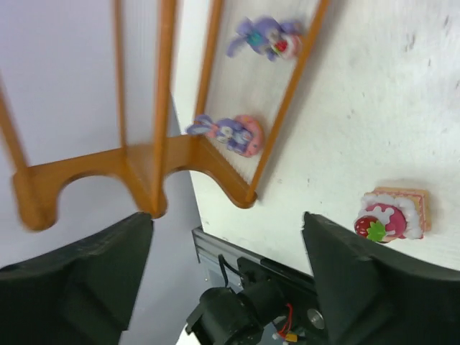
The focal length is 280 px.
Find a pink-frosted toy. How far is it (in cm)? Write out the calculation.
Pixel: (241, 133)
Opposite edges: (198, 116), (262, 142)
Apparent span = sqrt((262 - 198)^2 + (142 - 116)^2) = 69 px
Actual span ≈ 9.4 cm
Distance from the camera = focal length * actual span / apparent span = 280 * 9.4 / 69 = 38.1 cm
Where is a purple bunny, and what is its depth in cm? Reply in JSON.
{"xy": [262, 34], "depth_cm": 28.5}
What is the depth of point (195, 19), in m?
0.464
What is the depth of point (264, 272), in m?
0.480
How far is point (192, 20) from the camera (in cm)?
46.9
